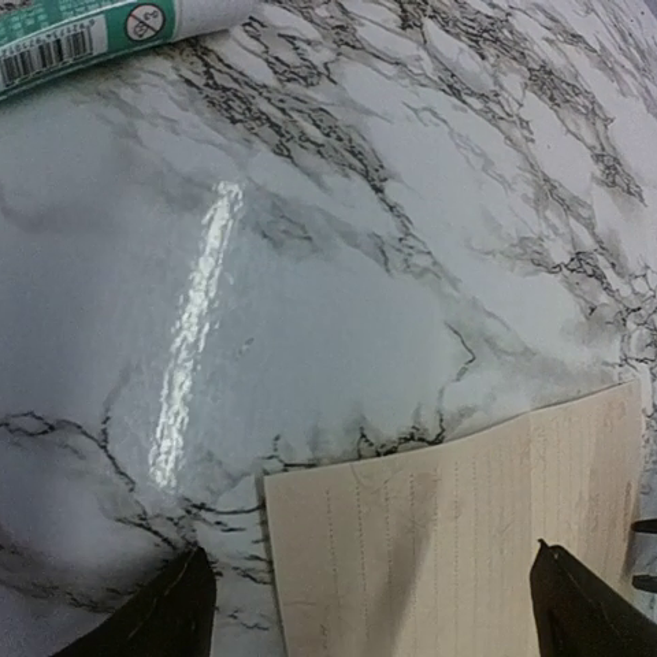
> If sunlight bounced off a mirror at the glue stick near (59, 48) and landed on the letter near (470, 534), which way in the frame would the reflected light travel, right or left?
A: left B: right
B
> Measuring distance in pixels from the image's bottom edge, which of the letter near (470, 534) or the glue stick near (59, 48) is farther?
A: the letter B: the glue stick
B
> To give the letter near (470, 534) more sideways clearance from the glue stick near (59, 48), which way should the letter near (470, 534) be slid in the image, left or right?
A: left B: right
B
